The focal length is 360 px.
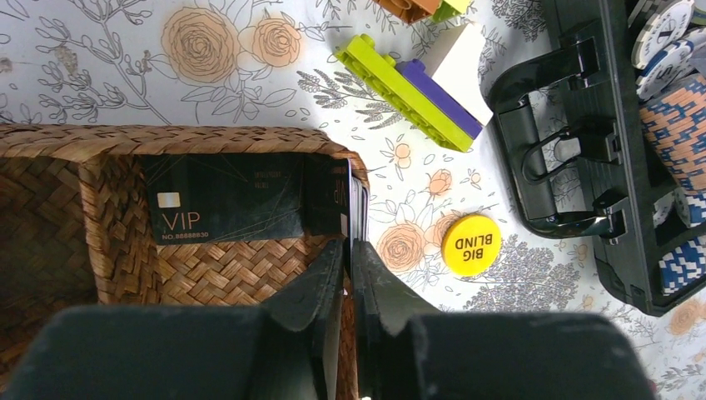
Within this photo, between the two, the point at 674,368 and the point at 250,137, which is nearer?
the point at 250,137

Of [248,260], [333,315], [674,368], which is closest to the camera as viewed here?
[333,315]

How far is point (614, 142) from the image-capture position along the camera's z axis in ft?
0.75

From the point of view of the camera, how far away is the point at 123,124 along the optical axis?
0.19 meters

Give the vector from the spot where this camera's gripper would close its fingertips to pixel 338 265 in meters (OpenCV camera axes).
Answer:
(-0.003, 0.000, -0.039)

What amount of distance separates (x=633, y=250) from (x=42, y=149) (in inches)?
13.79

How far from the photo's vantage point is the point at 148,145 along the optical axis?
0.439 ft

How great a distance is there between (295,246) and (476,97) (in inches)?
5.79

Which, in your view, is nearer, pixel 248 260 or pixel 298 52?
pixel 298 52

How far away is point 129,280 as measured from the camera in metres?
0.16

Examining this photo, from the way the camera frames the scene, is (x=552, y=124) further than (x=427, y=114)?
Yes

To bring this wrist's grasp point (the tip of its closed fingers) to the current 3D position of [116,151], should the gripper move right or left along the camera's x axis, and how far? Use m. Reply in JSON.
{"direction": "left", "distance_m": 0.086}

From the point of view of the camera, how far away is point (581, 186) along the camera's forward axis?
28.1 cm

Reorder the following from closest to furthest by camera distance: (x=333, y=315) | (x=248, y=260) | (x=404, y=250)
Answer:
(x=333, y=315), (x=248, y=260), (x=404, y=250)

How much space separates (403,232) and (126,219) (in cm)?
17.2

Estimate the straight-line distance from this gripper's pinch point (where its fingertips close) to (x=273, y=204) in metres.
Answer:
0.08

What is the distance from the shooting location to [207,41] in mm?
195

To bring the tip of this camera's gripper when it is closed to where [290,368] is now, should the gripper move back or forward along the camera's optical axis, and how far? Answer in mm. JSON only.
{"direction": "back", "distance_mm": 99}

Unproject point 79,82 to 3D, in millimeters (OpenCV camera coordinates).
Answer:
(-143, -63, 184)

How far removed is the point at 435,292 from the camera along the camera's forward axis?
0.28 m

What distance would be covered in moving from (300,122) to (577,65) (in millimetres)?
170

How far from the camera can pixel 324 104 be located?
0.726 ft

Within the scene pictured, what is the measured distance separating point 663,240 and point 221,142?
0.32 meters

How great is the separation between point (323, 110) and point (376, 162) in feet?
0.16

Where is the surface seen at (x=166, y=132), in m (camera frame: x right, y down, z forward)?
(-0.087, -0.033, 0.165)

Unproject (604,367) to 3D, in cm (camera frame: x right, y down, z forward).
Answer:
(2.1, 1.4, 3.0)

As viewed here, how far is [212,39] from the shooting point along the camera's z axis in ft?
0.64
